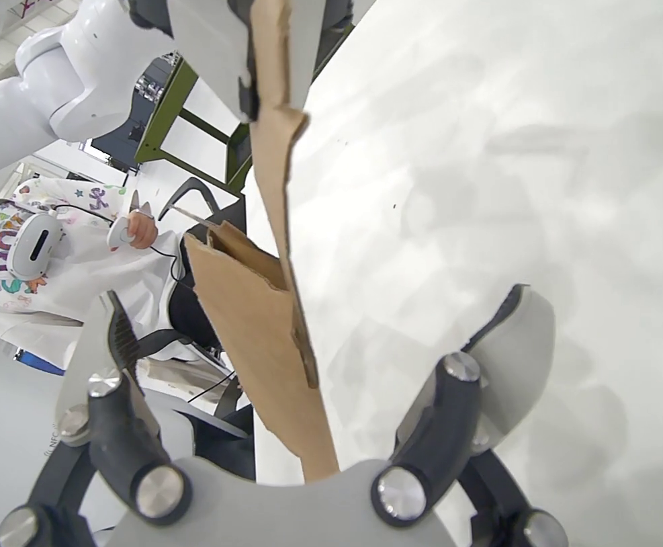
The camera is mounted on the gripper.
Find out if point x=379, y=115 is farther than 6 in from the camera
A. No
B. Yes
B

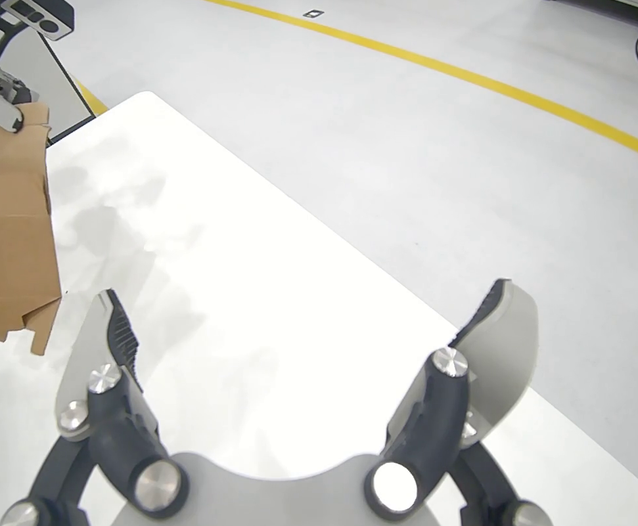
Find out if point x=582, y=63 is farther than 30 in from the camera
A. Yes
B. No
A

